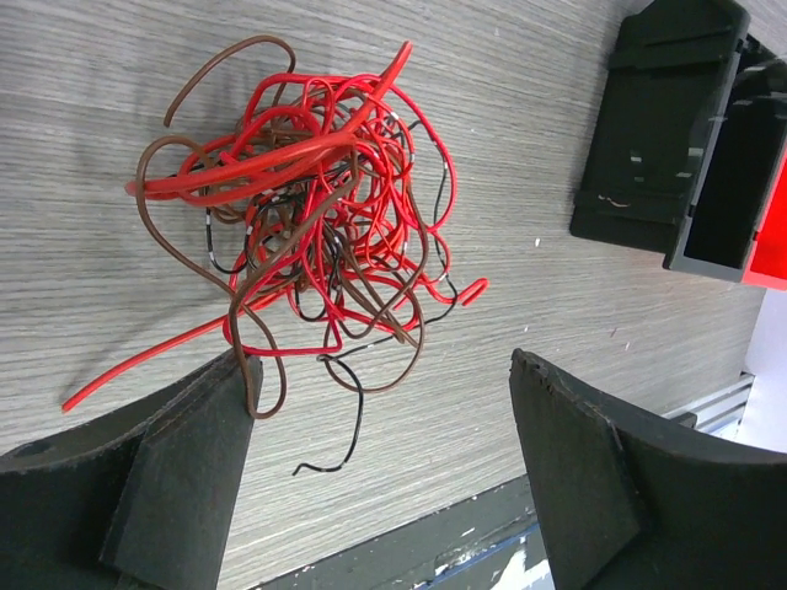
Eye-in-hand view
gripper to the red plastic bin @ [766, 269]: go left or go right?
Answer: Right.
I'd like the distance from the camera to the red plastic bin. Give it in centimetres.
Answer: 41.5 cm.
